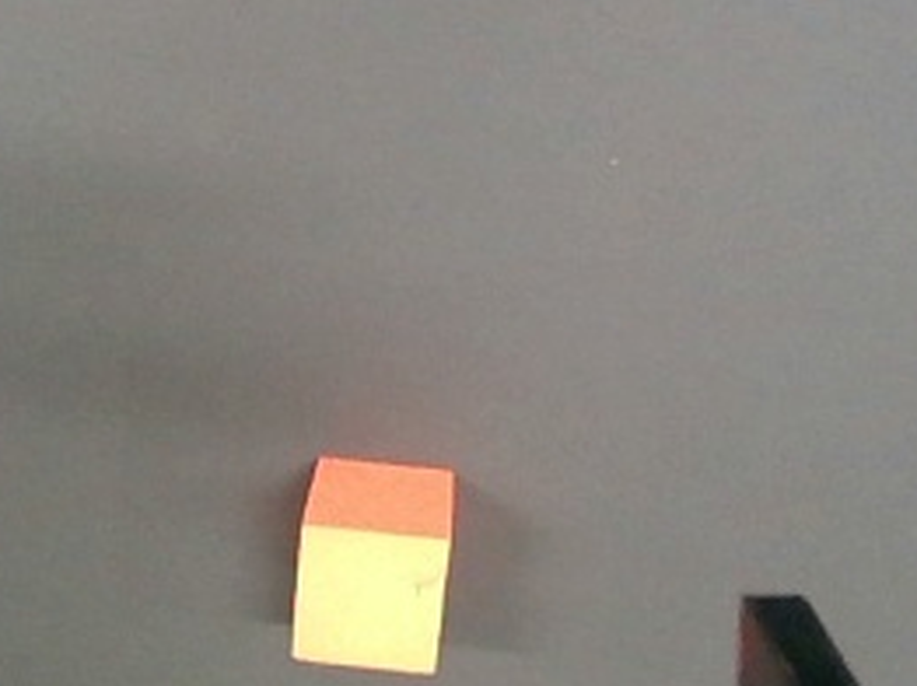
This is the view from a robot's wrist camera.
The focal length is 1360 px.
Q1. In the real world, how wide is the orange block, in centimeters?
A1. That'd be about 6.0 centimeters.

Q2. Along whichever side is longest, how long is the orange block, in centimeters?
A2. Estimated 8.4 centimeters.

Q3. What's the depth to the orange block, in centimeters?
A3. I'd say 55.9 centimeters.

